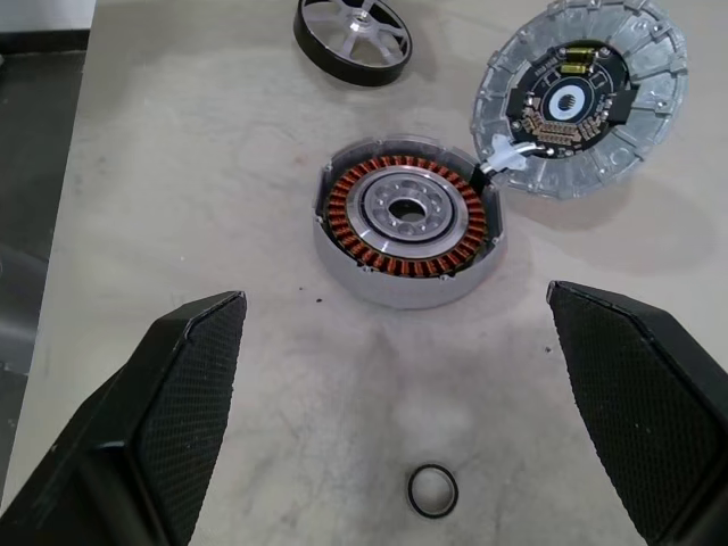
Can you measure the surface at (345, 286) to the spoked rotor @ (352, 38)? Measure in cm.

Roughly 18.5 centimetres in a straight line.

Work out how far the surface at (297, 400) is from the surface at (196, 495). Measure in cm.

They're about 11.5 centimetres apart.

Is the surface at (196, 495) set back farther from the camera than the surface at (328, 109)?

no

